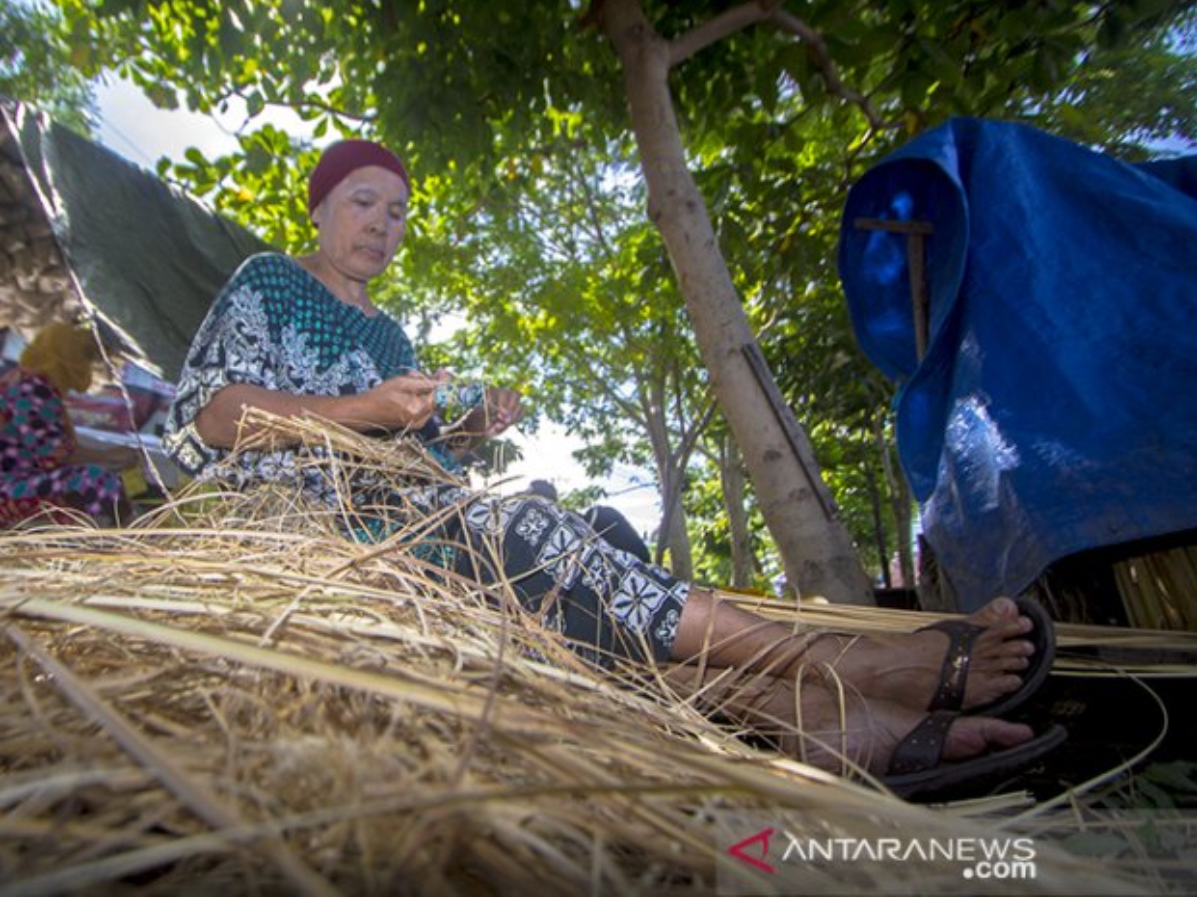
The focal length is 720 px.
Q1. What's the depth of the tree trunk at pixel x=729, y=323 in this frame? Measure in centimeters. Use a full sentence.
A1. The tree trunk at pixel x=729, y=323 is at a depth of 232.6 cm.

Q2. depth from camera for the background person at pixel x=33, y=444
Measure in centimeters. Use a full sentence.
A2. From where the picture was taken, the background person at pixel x=33, y=444 is about 269.4 cm away.

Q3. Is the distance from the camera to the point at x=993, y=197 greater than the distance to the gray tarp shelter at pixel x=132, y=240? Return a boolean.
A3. false

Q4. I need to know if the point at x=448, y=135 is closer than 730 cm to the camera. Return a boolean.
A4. true

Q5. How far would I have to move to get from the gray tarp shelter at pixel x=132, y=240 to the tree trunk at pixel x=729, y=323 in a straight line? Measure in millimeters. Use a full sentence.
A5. Taking depth into account, the gray tarp shelter at pixel x=132, y=240 and the tree trunk at pixel x=729, y=323 are 2539 mm apart.

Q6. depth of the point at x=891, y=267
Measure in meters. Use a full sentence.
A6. The depth of the point at x=891, y=267 is 2.239 m.

